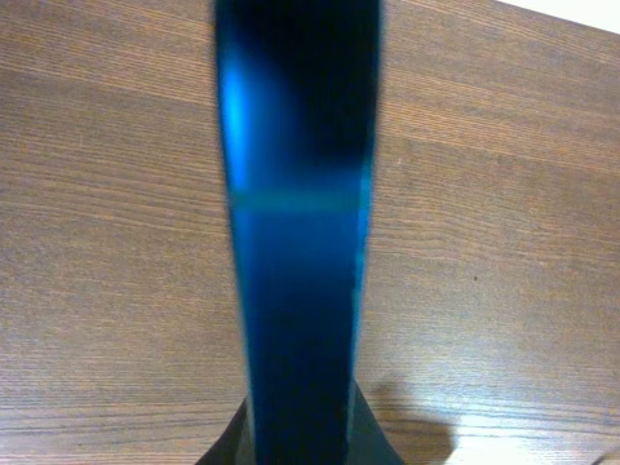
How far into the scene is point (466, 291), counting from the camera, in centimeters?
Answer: About 39.4 cm.
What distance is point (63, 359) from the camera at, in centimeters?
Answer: About 32.0 cm.
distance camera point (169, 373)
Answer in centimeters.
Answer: About 33.7 cm.
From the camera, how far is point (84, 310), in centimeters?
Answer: About 32.3 cm.
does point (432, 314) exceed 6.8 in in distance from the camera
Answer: Yes.
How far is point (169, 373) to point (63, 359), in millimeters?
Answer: About 78 mm.
